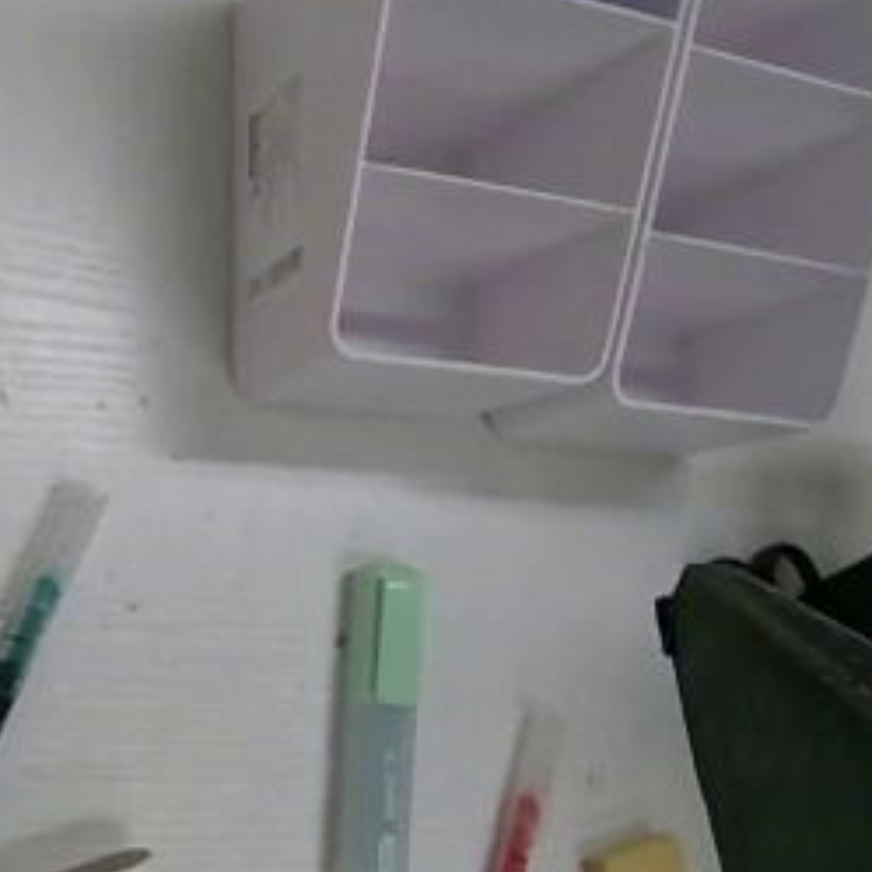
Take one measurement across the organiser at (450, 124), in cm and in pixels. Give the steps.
Actual size ≈ 14.0 cm
Edge pixels: (234, 51), (657, 136)
Apparent size = √((657 - 234)² + (136 - 51)²) = 431 px
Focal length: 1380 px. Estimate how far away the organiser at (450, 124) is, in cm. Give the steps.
Depth = focal length × actual size / apparent size = 1380 × 14.0 / 431 = 44.8 cm
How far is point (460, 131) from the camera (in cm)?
45.8
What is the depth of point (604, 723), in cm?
47.9
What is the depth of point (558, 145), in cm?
43.7
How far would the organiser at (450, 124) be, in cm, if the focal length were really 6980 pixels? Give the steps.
Depth = focal length × actual size / apparent size = 6980 × 14.0 / 431 = 226.7 cm
